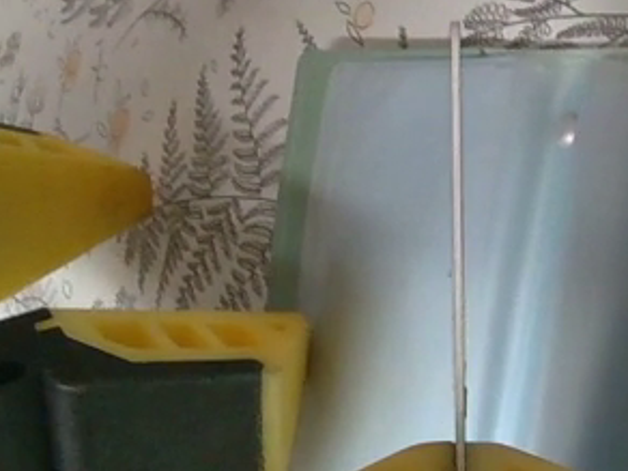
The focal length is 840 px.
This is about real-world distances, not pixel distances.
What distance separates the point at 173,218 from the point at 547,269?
0.472 ft

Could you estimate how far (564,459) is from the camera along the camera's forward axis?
14.3 cm

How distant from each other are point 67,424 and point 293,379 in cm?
4.9

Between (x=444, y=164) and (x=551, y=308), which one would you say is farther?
(x=444, y=164)

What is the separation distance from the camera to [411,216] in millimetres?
181

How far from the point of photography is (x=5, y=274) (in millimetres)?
255

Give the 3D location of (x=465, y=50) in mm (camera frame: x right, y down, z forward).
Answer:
(33, -40, 179)

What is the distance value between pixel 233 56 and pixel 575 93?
0.430 ft

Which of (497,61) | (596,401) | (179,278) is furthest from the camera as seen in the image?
(179,278)

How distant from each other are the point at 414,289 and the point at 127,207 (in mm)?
120

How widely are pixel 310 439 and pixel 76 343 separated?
0.068 meters

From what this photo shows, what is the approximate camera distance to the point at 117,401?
0.466 feet

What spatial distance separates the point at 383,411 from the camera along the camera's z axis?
0.180 m

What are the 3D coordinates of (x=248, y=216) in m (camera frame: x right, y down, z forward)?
(-0.017, -0.006, 0.235)

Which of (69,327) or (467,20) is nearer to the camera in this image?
(69,327)

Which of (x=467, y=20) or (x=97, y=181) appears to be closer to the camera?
(x=467, y=20)

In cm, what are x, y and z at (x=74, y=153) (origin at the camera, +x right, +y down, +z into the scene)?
(-6.8, -2.4, 25.6)

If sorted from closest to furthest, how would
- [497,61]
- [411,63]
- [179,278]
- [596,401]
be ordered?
[596,401] → [497,61] → [411,63] → [179,278]

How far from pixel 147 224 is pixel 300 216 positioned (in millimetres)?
80

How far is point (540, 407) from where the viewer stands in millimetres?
149

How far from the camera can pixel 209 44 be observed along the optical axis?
0.268 m

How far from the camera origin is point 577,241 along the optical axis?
14.6 cm

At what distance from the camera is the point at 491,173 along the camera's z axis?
16.4cm
